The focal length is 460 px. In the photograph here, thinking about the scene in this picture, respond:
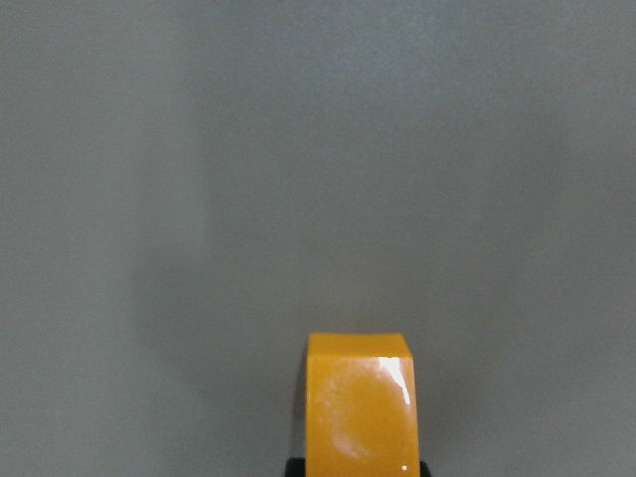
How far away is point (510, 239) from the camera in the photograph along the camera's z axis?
163 mm

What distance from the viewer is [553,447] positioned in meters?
0.17

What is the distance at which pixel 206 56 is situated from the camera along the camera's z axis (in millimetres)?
155

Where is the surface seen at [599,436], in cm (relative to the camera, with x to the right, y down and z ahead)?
(10.7, 7.6, 17.4)

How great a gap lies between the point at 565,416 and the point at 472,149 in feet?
0.35

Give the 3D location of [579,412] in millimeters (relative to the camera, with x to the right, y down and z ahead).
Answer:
(98, 66, 173)

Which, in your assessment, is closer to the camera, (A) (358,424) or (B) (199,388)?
(A) (358,424)

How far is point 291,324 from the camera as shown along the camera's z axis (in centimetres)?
16.9

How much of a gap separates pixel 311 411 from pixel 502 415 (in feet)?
0.28

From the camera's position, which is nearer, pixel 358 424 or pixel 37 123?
pixel 358 424

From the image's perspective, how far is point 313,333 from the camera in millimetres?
169

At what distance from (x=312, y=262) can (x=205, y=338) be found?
0.05 metres

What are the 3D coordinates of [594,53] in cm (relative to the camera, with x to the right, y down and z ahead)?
(9.3, -6.2, 15.4)

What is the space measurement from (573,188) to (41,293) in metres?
0.20

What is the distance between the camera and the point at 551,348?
169 millimetres

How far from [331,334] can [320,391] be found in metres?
0.03

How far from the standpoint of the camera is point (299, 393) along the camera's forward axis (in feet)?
0.57

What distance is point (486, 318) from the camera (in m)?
0.17

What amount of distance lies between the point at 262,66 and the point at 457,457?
16.1 centimetres

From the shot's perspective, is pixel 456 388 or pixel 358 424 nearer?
pixel 358 424

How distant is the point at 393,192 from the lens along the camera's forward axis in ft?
0.53
